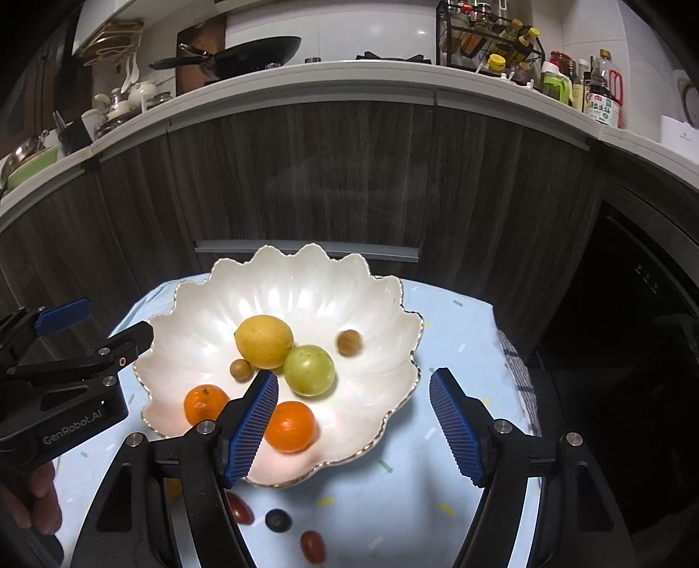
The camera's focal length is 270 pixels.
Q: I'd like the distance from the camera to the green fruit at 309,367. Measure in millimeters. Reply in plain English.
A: The green fruit at 309,367 is at a depth of 231mm.
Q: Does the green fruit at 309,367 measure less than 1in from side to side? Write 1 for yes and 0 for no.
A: 0
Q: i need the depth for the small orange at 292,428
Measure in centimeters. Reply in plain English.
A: The estimated depth of the small orange at 292,428 from the camera is 18.9cm.
